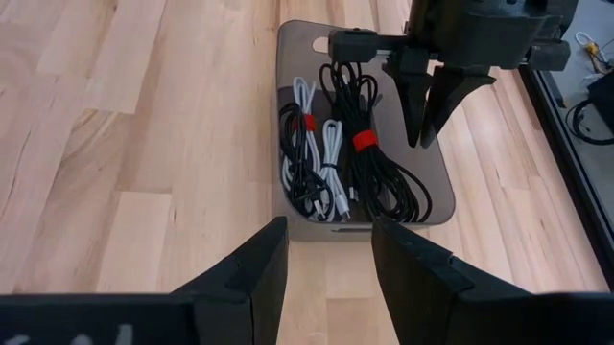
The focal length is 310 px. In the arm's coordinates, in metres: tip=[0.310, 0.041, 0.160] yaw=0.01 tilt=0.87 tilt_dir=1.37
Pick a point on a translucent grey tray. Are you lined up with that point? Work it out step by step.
Translucent grey tray: at (434, 187)
Going straight down, the gripper lands at: (269, 292)
Gap right in the image ≈ 0.126 m
Gap up in the image ≈ 0.080 m
Image right, in the arm's axes = (cos(yaw), sin(yaw)) = (cos(0.01), sin(0.01)) = (1.000, 0.010)
Image up, in the arm's axes = (-sin(yaw), cos(yaw)) = (-0.010, 1.000)
Move = gap right × image right + gap up × image up = 0.126 × (1.000, 0.010) + 0.080 × (-0.010, 1.000) = (0.125, 0.081) m
New position = tip + move = (0.310, 0.041) + (0.125, 0.081) = (0.435, 0.122) m
Distance to move = √(0.125² + 0.081²) = 0.149 m
Lined up (within 0.02 m)? 0.149 ≥ 0.02, so no
